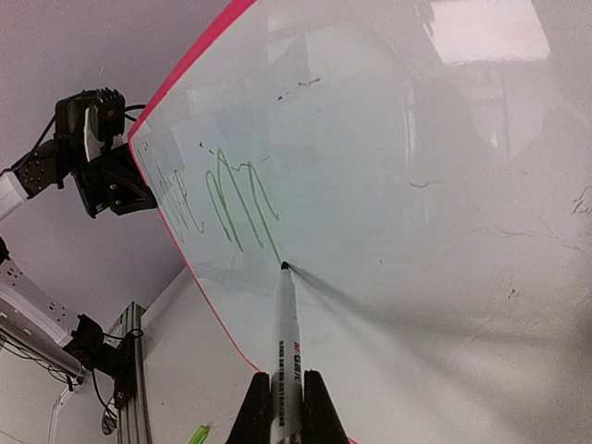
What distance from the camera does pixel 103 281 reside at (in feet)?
2.271

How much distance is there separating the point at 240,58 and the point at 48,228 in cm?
73.4

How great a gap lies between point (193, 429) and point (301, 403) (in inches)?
16.06

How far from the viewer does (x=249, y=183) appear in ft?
0.446

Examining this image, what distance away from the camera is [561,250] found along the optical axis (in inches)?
2.04

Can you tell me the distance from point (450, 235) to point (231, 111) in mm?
91

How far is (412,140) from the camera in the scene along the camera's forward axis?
7.0 cm

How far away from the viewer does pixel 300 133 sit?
0.320 feet

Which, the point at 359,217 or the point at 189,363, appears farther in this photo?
the point at 189,363

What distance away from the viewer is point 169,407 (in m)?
0.437

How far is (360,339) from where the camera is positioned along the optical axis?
131 millimetres

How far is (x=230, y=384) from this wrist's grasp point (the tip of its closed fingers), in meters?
0.358

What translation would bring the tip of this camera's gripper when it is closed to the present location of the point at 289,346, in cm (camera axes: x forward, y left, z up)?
(1.0, 0.2, 0.9)

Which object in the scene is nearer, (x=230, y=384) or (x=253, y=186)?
(x=253, y=186)

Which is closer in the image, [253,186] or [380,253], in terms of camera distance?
[380,253]

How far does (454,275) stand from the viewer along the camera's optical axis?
0.080 metres

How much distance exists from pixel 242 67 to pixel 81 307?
2.708 feet

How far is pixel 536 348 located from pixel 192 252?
10.73 inches

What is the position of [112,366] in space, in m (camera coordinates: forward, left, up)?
(0.549, 0.369, -0.300)

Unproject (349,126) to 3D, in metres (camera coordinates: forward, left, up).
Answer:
(0.082, -0.016, 0.026)

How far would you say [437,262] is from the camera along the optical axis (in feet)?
0.271

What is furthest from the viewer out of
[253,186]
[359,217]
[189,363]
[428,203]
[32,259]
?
[32,259]

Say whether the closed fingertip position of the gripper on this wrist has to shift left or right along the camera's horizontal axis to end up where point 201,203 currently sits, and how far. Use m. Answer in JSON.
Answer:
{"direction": "left", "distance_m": 0.058}

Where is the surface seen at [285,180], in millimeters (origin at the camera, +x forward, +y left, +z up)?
(116, 1, 16)

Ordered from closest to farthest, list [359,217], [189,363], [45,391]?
1. [359,217]
2. [189,363]
3. [45,391]

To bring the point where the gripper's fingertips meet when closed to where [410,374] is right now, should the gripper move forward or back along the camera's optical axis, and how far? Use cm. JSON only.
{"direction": "forward", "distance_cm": 2.1}

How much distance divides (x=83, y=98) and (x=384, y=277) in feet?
1.352
